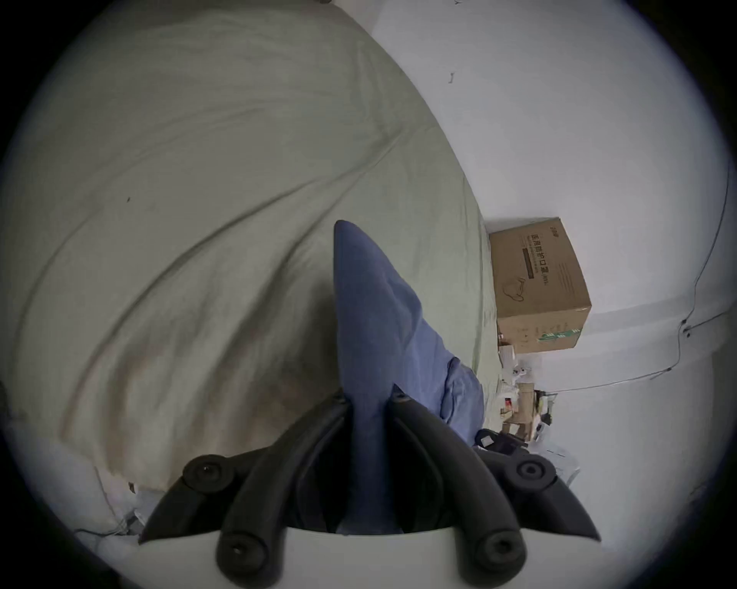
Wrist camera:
### how far between the surface at (x=312, y=190) and the surface at (x=391, y=167)
(in centimetres) Leave out the unit.
16.8

### The surface at (x=312, y=190) and the surface at (x=383, y=228): which of them is farther from the lens?
surface at (x=383, y=228)

### Okay, the surface at (x=381, y=150) versus the surface at (x=491, y=210): which one's closer to the camera?
surface at (x=381, y=150)

### Estimate depth: the surface at (x=245, y=457). (in centimetres) Leave out the unit.
5.5

### Please tell me the depth of the surface at (x=391, y=167) as seen from the camera. (in centimetres) Leave out the unit.
27.2

### Using depth, how far is the surface at (x=491, y=210) from the surface at (x=383, y=228)? (in centimetres) Leave out the unit.
116.7

